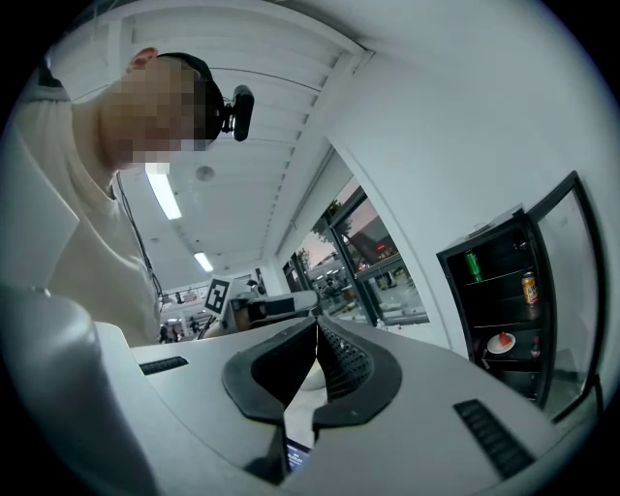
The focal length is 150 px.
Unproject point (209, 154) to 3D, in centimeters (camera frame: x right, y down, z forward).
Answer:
(-119.7, -104.9, 127.7)

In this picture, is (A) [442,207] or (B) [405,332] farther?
(B) [405,332]

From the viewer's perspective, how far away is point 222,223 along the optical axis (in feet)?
7.997

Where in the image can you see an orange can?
(530, 288)

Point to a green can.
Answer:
[472, 265]

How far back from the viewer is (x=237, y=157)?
1.492 meters

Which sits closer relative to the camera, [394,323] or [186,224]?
[394,323]

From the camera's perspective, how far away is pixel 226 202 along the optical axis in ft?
6.788

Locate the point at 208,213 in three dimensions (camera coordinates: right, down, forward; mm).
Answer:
(-1769, -555, 2078)

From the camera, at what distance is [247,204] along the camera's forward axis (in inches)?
91.43

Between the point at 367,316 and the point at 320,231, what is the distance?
1336mm

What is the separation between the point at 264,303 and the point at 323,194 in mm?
1860

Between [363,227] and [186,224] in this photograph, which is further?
[186,224]

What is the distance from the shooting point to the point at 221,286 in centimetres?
19.3

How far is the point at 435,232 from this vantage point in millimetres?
734

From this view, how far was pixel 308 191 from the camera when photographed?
210.8 centimetres

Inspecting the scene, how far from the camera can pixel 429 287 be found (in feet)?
2.643

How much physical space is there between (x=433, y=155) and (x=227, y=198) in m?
2.463

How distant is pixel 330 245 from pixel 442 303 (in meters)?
1.498
